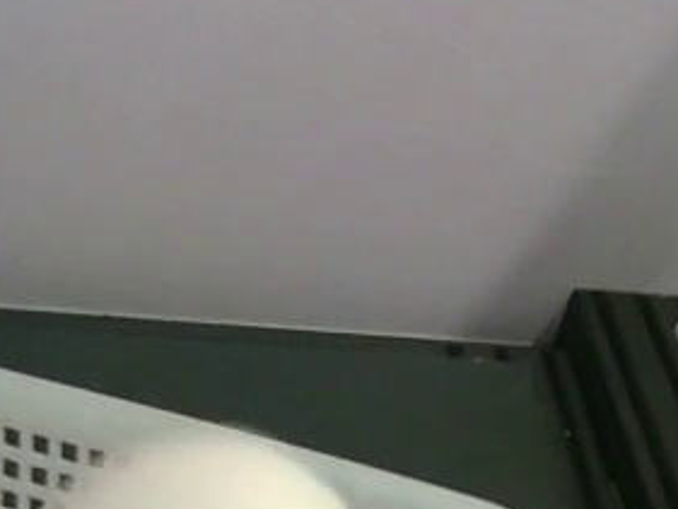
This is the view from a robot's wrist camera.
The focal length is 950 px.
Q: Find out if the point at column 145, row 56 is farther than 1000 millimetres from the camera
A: No
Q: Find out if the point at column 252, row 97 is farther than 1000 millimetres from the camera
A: No
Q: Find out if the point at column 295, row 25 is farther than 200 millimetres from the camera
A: Yes
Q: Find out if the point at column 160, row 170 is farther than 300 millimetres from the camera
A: Yes
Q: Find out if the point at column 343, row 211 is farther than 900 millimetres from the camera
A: No
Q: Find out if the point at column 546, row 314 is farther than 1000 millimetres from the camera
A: No
